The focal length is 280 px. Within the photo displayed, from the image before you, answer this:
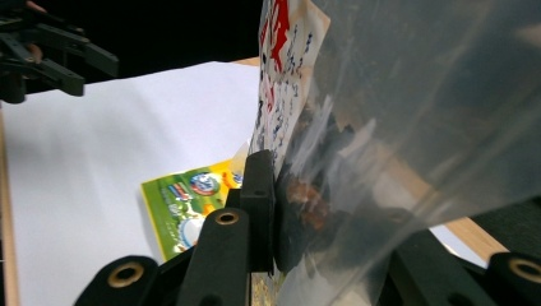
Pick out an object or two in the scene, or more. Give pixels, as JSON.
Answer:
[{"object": "bag", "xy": [394, 115]}]

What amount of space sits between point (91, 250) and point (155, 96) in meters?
0.310

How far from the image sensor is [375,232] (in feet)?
0.207

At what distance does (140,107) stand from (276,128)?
46.6cm

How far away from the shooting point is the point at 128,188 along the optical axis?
1.269 feet

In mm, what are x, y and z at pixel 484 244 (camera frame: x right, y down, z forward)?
(323, 138, 415)

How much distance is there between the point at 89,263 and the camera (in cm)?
31.2

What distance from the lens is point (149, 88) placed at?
550 mm

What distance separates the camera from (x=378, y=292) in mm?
69

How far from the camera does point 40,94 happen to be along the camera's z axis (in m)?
0.490

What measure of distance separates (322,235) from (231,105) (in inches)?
19.77

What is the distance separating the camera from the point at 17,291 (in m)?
0.284

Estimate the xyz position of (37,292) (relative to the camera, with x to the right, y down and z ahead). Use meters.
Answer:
(-0.240, 0.145, 0.285)

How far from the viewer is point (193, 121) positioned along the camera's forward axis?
0.502 metres

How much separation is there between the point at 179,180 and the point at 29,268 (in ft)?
0.596

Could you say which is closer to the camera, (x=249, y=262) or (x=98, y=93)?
(x=249, y=262)

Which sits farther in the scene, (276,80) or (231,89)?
(231,89)

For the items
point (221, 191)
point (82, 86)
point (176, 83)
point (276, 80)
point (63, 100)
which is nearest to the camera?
point (276, 80)
